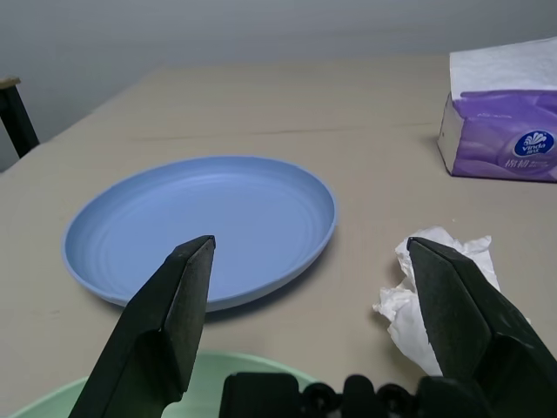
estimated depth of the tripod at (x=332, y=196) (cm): not in frame
lens-to-pale blue round plate at (x=205, y=226) distance (cm): 26.2
